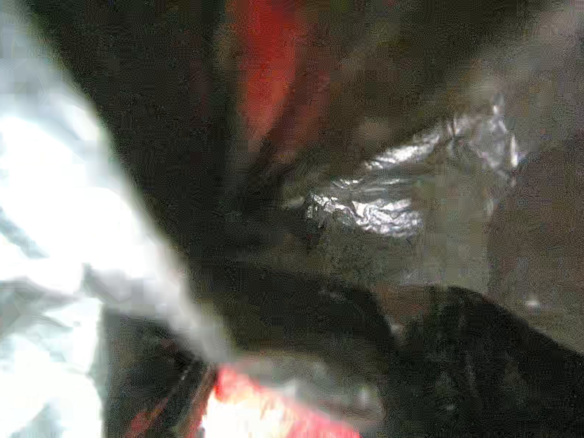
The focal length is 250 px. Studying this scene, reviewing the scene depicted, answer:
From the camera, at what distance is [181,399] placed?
0.227 feet

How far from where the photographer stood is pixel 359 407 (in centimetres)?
6.5

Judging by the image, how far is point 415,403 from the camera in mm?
67

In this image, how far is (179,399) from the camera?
2.73 inches

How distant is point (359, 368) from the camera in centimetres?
6.9
